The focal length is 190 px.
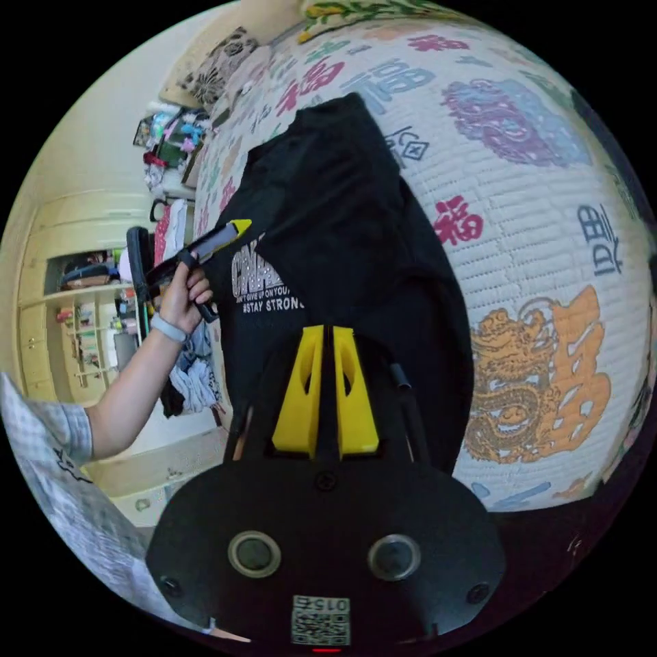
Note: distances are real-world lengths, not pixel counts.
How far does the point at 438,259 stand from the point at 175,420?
3.38 metres

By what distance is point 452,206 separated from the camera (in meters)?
0.14

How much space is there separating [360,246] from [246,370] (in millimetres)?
368

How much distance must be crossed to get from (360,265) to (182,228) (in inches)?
61.61

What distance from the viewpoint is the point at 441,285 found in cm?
15.6

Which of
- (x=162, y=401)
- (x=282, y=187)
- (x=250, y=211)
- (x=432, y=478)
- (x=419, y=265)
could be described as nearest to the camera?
(x=432, y=478)

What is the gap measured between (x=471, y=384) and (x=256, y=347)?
363 millimetres

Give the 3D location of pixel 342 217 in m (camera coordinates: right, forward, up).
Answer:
(0.014, 0.203, 0.137)

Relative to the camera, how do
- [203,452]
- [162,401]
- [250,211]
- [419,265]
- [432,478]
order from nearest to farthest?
[432,478] → [419,265] → [250,211] → [162,401] → [203,452]

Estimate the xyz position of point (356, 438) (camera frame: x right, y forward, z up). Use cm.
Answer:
(0.9, 6.1, -3.6)

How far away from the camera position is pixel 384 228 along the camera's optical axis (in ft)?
0.59

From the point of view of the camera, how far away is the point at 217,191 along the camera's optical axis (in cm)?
52.0

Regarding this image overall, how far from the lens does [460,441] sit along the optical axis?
0.15 metres

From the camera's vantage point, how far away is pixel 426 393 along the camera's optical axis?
0.573 feet

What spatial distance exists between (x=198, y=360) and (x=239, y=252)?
51.8 centimetres

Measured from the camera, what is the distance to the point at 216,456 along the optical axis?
6.381 ft

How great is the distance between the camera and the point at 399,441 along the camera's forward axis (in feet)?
0.19

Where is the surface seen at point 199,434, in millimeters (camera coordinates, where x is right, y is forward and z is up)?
(-2110, 2413, -1623)

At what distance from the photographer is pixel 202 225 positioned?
65.6 cm

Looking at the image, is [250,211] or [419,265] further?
[250,211]

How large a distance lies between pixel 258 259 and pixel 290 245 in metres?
0.12

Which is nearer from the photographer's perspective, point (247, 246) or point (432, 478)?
point (432, 478)

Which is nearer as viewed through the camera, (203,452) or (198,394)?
(198,394)
